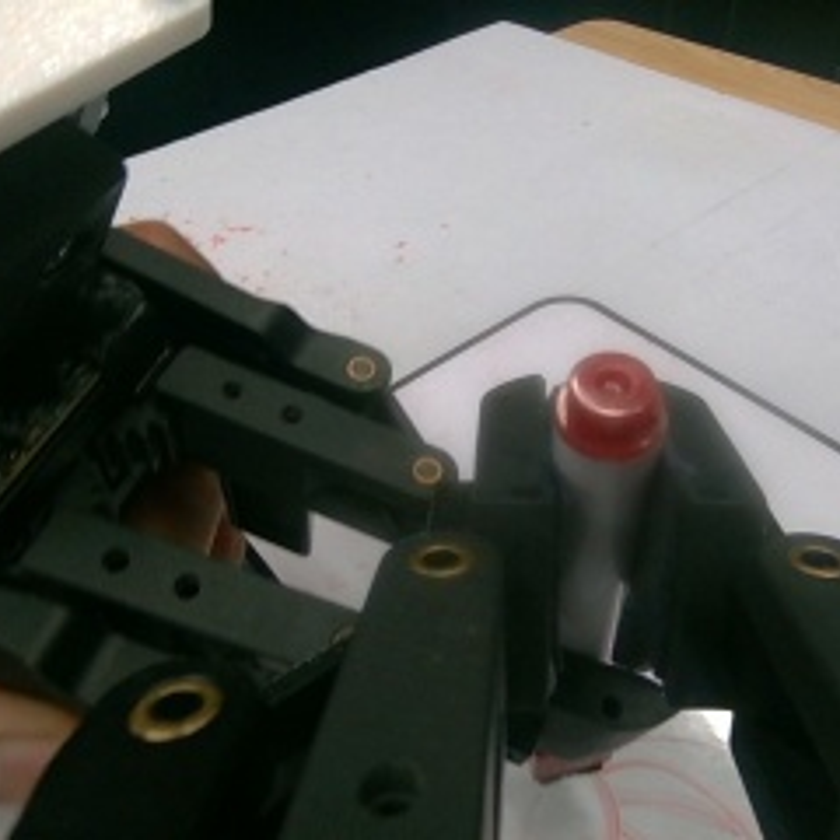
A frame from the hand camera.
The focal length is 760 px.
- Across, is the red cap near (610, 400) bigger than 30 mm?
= nope
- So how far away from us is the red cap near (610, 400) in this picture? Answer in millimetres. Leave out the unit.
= 101
